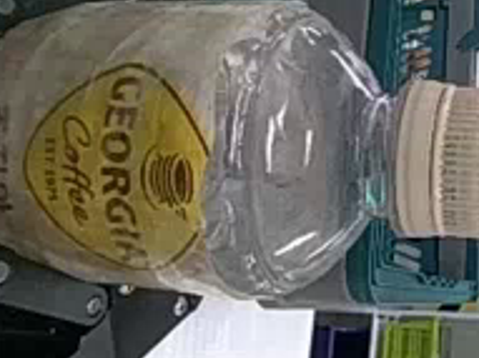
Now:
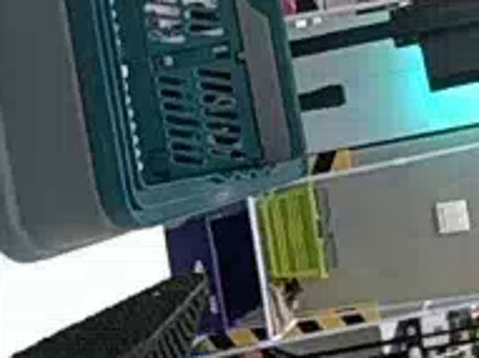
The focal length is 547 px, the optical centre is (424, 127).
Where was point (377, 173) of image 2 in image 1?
out of view
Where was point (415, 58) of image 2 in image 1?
out of view
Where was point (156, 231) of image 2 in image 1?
[307, 324]
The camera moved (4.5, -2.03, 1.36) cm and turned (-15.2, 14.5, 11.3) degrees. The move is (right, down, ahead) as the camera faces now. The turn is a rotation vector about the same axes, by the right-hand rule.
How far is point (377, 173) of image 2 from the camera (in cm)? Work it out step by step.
In image 1: out of view, so can't triangulate
Estimated depth ≈ 228.5 cm
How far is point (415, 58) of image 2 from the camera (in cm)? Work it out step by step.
In image 1: out of view, so can't triangulate
Estimated depth ≈ 231.6 cm
